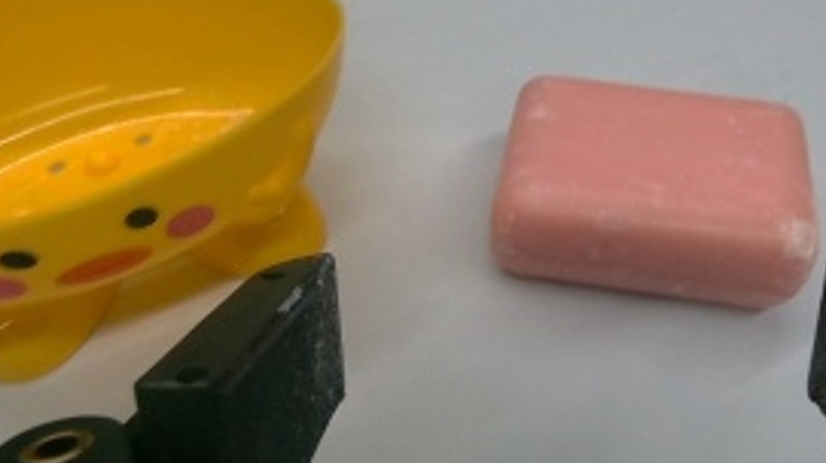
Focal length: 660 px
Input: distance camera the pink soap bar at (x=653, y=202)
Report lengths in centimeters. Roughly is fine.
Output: 15 cm.
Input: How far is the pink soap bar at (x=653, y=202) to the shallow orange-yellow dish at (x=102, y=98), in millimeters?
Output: 139 mm.
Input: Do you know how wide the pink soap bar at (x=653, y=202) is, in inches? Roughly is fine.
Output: 3 in.
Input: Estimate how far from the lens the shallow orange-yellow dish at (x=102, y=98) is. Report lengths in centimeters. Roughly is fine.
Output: 16 cm.
